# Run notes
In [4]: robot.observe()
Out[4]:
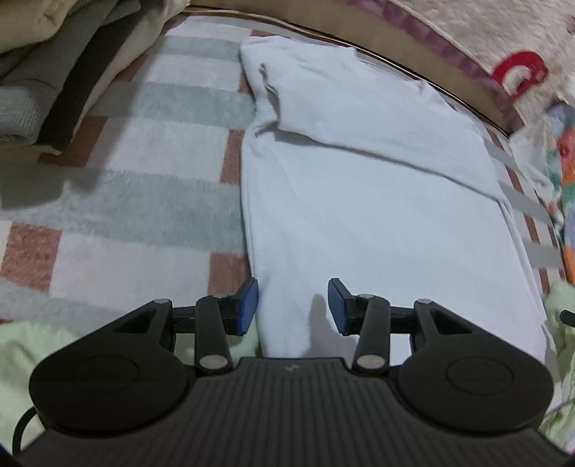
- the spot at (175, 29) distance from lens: 32 cm
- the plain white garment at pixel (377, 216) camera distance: 26 cm
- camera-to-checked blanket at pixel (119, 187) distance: 20 cm
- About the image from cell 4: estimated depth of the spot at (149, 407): 4 cm
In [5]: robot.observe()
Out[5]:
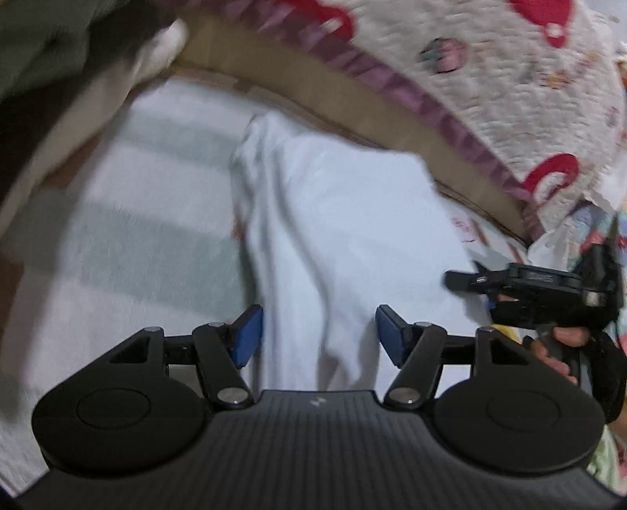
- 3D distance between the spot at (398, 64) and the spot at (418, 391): 42 cm
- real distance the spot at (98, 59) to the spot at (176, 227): 14 cm
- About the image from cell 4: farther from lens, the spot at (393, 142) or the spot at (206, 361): The spot at (393, 142)
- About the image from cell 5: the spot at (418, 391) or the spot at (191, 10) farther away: The spot at (191, 10)
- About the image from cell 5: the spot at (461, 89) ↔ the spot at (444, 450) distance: 49 cm
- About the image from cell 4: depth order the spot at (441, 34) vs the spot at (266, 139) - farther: The spot at (441, 34)
